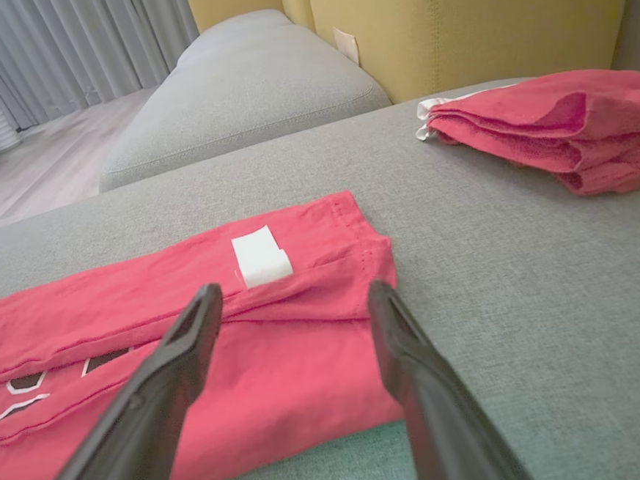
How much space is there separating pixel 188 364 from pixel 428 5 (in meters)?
0.589

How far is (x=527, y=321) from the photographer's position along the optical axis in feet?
0.565

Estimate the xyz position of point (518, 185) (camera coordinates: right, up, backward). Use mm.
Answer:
(130, 35, -250)

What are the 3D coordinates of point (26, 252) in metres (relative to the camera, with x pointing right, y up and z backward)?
(-0.280, -0.011, -0.318)

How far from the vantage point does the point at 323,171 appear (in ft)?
1.029

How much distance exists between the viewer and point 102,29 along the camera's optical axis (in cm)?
309.7

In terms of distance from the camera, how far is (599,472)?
125 mm

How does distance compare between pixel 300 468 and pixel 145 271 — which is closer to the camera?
pixel 300 468

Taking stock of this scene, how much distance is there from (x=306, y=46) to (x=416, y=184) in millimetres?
819

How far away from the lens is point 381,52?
0.695 metres

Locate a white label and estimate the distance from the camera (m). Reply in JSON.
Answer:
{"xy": [261, 257], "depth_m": 0.196}

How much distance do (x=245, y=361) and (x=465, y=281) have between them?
0.395 ft

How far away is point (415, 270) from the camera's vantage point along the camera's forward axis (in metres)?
0.205

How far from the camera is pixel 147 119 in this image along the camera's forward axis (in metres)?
0.734

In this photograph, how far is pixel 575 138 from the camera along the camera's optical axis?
0.669 ft

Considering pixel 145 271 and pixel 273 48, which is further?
pixel 273 48

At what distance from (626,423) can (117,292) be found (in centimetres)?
25.4

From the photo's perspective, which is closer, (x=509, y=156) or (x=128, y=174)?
(x=509, y=156)
